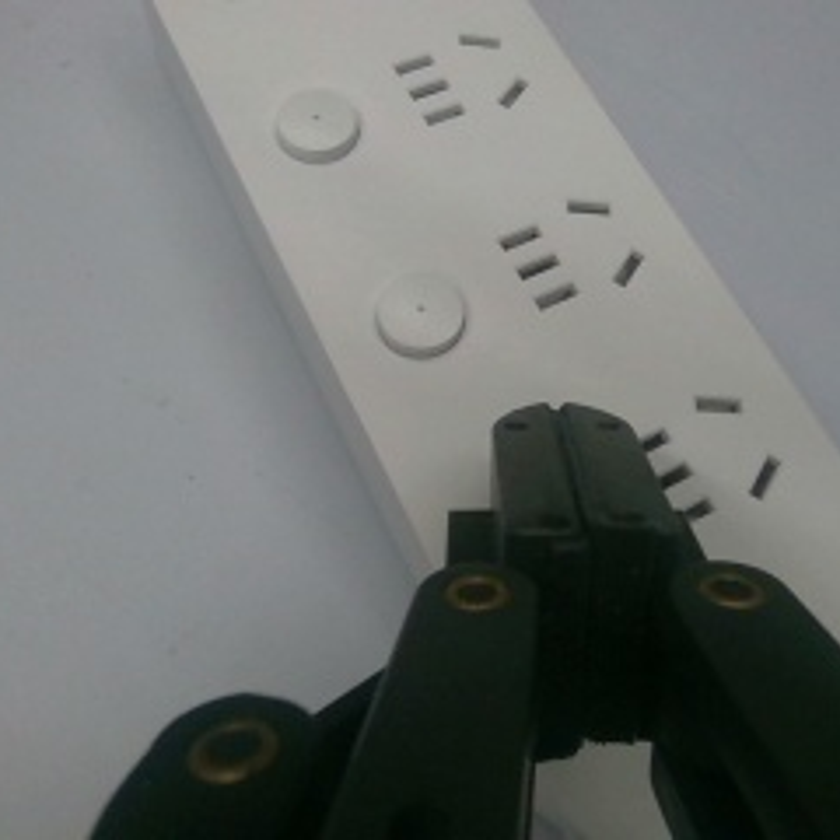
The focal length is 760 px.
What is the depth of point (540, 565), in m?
0.070
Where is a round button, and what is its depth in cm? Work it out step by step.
Position in the image: (316, 117)
Opposite edges: (278, 127), (358, 127)
Span in pixels = 358 - 278 = 80 px
Physical span ≈ 1.4 cm
Depth = focal length · physical span / span in pixels = 760 · 1.4 / 80 = 13.3 cm
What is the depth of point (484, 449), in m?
0.116
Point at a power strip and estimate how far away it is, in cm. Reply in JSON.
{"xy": [484, 260], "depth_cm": 12.8}
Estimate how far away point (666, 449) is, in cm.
11.9
